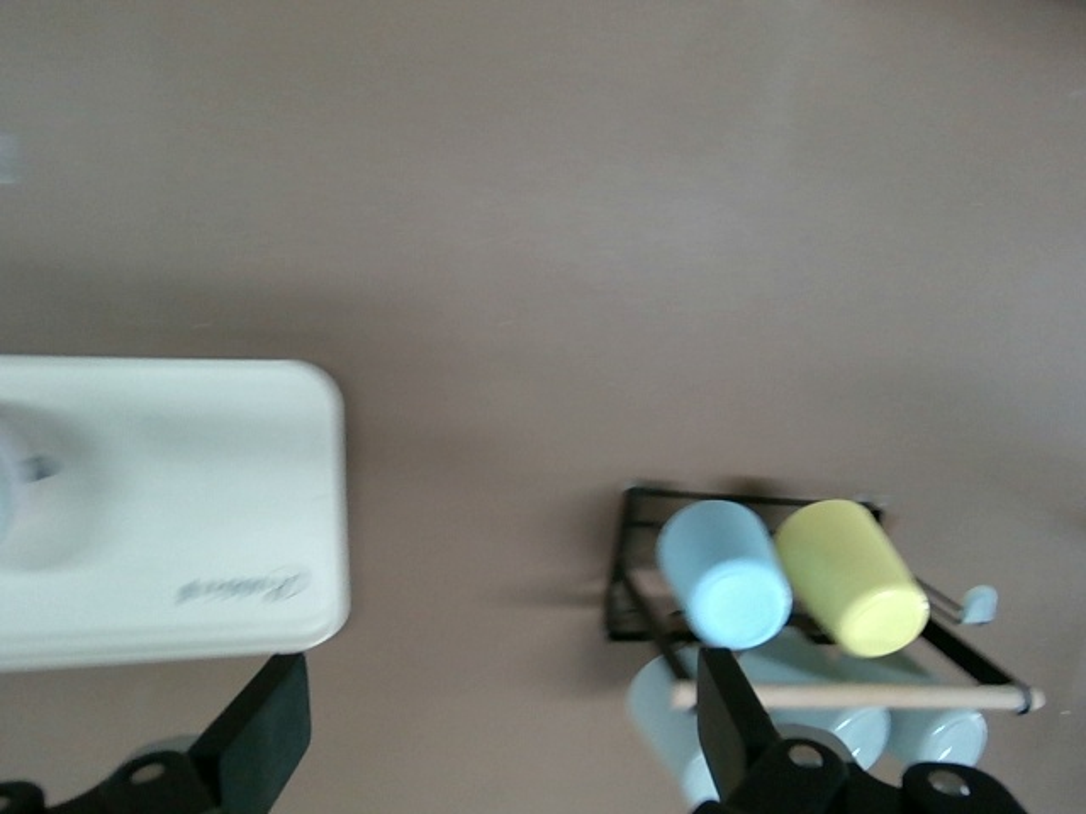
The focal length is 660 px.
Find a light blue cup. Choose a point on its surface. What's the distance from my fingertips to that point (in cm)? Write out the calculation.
Where the fingertips would meet: pixel (507, 662), depth ≈ 16.4 cm
Light blue cup: pixel (725, 572), depth ≈ 38.0 cm
Forward = object depth - fingertip depth = 38.0 - 16.4 = 21.6 cm
Right of the fingertips ≈ 11.3 cm
Down from the fingertips ≈ 2.9 cm
Distance = √(forward² + right² + down²) = √(21.6² + 11.3² + 2.9²) = 24.5 cm
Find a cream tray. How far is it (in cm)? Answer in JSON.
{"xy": [172, 509], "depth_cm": 46.2}
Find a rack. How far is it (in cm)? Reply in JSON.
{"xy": [849, 696], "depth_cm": 38.2}
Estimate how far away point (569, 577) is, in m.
0.535
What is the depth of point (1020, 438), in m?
0.582
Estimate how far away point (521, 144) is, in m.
0.448
